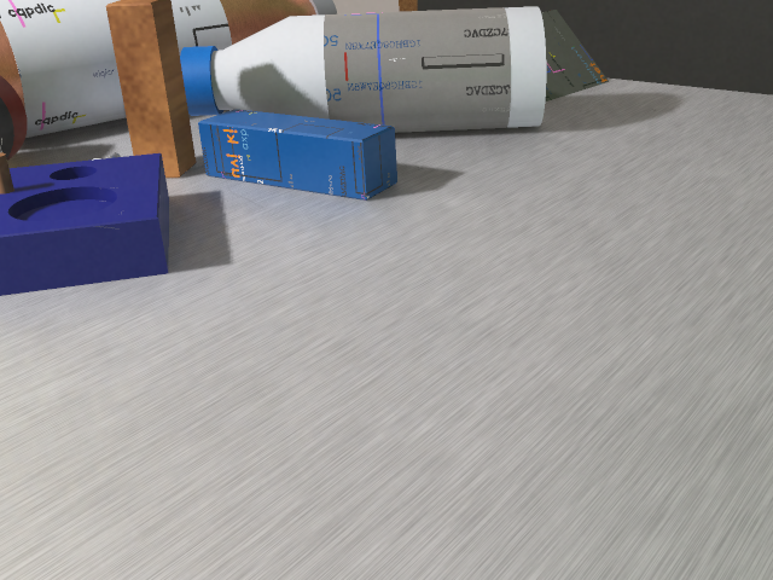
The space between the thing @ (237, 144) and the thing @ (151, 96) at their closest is 1.0 centimetres.
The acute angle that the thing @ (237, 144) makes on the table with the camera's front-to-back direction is 57 degrees.
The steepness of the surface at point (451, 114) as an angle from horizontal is 56 degrees.
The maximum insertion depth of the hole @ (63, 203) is 0.4 centimetres.
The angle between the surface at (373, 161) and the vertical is 0 degrees.
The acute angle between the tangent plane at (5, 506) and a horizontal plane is 0 degrees.
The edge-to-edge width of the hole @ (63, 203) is 3.2 centimetres.
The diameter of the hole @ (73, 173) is 1.5 centimetres.
